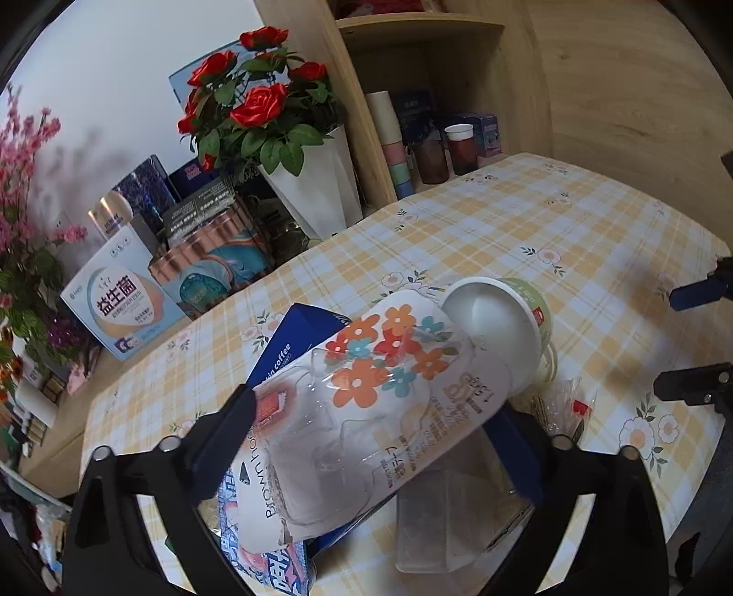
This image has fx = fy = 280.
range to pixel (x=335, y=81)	0.365 meters
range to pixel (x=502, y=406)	0.091 meters
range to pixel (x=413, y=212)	0.450 meters
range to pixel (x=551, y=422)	0.166 meters
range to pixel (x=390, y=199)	0.487 meters
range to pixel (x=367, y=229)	0.455 meters
